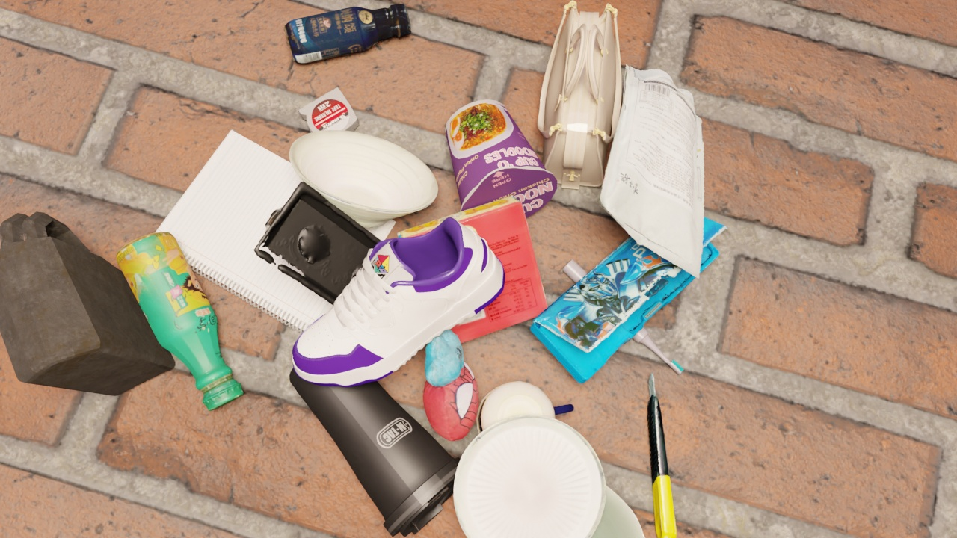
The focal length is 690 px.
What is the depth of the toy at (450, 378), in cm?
76.1
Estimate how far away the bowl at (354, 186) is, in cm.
81.9
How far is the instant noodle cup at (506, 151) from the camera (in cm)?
82.5
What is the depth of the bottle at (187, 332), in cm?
78.8
